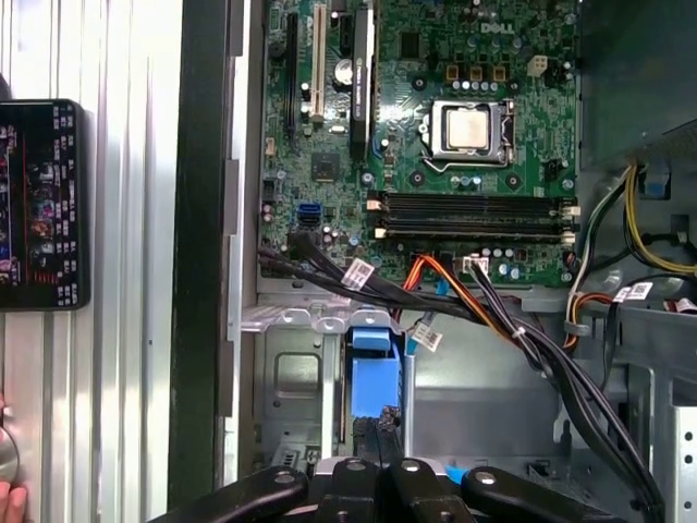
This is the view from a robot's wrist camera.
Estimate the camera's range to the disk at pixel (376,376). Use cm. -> Approx. 19.1 cm
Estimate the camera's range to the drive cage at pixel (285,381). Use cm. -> Approx. 34.2 cm
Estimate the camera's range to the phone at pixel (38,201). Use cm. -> Approx. 33.3 cm
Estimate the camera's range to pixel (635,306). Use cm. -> Approx. 26.3 cm
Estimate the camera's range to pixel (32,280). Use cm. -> Approx. 33.3 cm
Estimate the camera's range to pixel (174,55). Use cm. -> Approx. 34.8 cm
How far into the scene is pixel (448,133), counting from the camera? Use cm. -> Approx. 32.9 cm
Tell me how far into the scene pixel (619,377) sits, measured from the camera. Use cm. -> Approx. 33.8 cm
